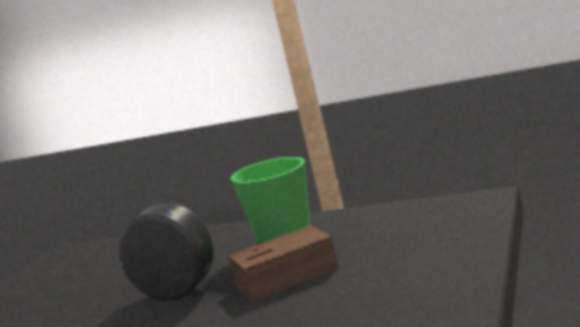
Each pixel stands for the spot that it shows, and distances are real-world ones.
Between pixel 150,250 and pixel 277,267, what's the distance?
12.0cm

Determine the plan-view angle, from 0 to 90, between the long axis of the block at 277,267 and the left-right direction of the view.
22 deg

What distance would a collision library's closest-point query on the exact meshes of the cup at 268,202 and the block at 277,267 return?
3.7cm

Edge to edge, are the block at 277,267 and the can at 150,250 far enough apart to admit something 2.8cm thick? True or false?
false

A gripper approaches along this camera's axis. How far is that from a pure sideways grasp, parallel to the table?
14 deg

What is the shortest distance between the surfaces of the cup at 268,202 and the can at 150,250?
6.2cm

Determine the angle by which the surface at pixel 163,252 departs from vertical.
0 deg

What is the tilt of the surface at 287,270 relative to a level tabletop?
90 deg

